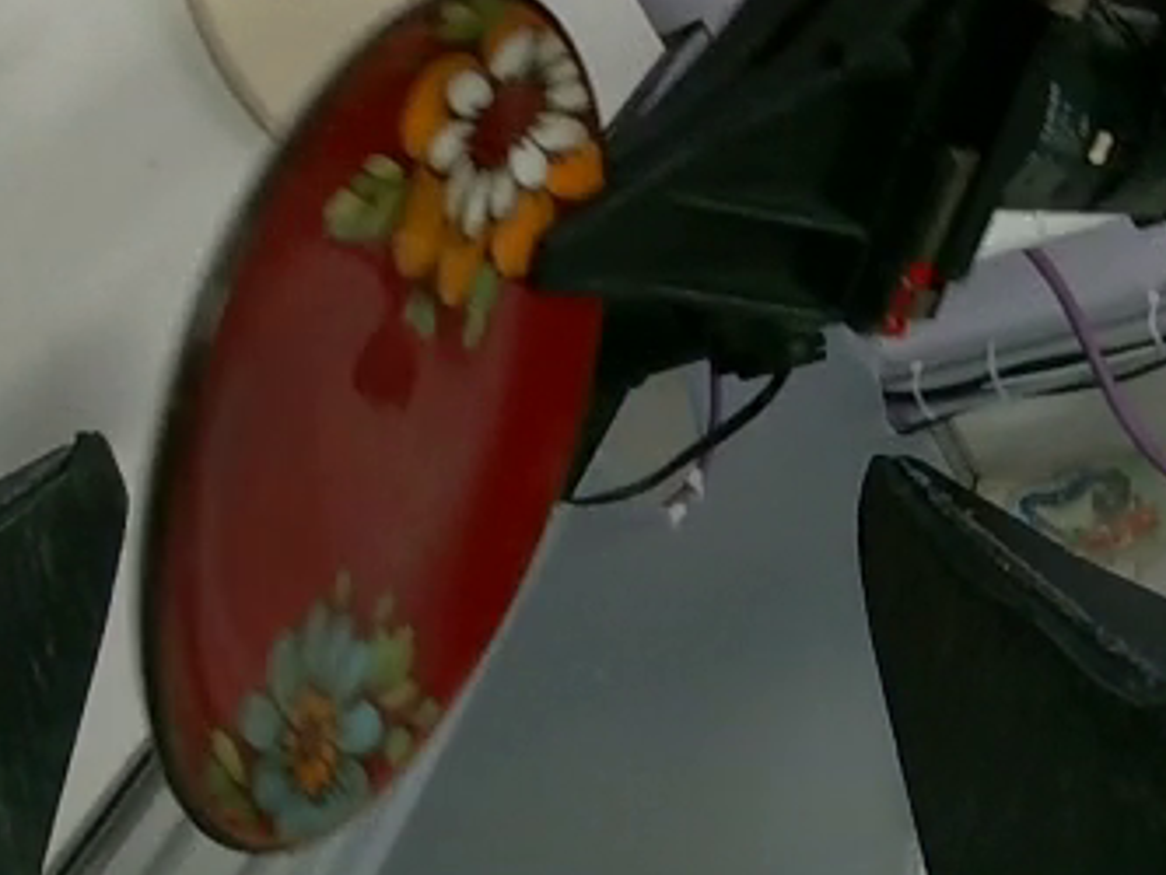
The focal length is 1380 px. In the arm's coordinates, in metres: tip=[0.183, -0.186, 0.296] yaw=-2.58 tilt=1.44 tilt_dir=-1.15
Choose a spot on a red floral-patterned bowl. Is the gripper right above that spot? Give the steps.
Red floral-patterned bowl: at (379, 393)
Spot straight below the gripper: (139, 584)
Gap right in the picture ≈ 0.058 m
Gap up in the picture ≈ 0.056 m
Picture right, in the arm's axes = (cos(yaw), sin(yaw)) = (cos(-2.58), sin(-2.58)) = (-0.846, -0.533)
Picture up, in the arm's axes = (-sin(yaw), cos(yaw)) = (0.533, -0.846)
Move = gap right × picture right + gap up × picture up = 0.058 × (-0.846, -0.533) + 0.056 × (0.533, -0.846) = (-0.019, -0.078) m
Target = tip + move = (0.183, -0.186) + (-0.019, -0.078) = (0.164, -0.264) m
Distance to move = √((-0.019)² + (-0.078)²) = 0.080 m
Lined up (within 0.02 m)? 0.080 ≥ 0.02, so no
